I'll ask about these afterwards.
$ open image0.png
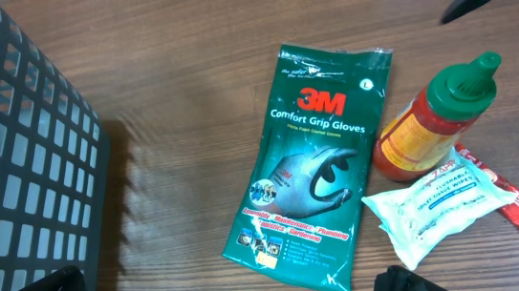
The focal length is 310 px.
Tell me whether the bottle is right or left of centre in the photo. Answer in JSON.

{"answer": "right"}

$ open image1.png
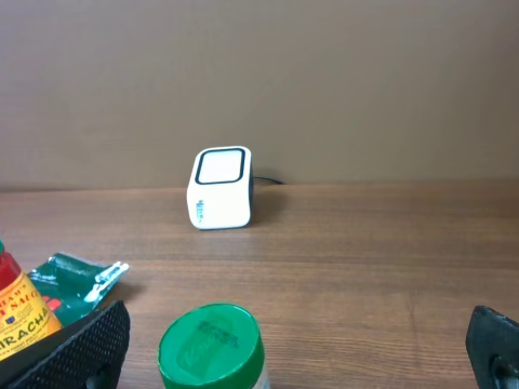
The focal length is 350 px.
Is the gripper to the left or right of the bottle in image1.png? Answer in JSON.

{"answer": "right"}

